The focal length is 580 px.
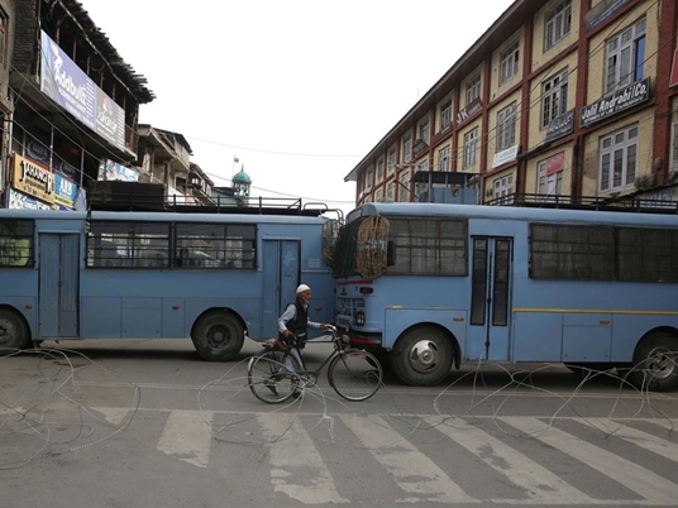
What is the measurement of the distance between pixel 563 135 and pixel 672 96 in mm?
5669

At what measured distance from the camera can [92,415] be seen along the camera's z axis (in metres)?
7.08

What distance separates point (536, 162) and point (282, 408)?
66.0 feet

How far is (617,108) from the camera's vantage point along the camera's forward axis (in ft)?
61.4

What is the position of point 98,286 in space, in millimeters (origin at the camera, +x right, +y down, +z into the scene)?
(-4872, 653, 11521)

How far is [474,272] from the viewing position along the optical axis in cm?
983

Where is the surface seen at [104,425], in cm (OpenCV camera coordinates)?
(-273, 199, 662)

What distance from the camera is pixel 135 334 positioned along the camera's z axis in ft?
38.0

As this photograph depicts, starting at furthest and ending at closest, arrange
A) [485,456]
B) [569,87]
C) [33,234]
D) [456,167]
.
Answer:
[456,167] > [569,87] > [33,234] > [485,456]

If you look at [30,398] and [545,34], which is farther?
[545,34]

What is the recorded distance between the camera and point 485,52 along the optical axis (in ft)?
97.4

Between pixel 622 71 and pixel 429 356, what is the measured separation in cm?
1435

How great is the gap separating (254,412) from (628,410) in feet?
18.2

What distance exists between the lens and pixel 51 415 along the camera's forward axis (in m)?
6.98

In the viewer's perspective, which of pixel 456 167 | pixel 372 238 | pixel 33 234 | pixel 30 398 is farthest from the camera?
pixel 456 167

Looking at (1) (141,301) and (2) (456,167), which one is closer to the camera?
(1) (141,301)

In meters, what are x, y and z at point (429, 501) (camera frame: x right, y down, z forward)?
(0.71, 1.96, 4.63)

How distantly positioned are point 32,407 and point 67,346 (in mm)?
6912

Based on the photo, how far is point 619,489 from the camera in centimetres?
509

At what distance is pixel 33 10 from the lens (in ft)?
59.0

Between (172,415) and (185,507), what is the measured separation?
3.07 meters

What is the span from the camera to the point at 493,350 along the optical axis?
979 centimetres

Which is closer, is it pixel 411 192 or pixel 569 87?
pixel 569 87
